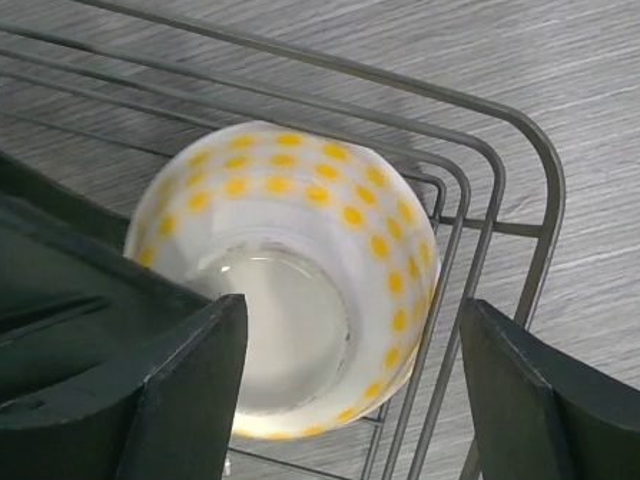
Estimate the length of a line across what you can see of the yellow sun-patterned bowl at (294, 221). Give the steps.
Real span: about 10.9 cm
Opposite edges: (214, 134), (380, 403)
Apparent span = sqrt((380 - 214)^2 + (403 - 134)^2) = 316 px
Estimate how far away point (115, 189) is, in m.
0.26
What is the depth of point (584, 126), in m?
0.24
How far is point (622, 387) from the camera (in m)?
0.09
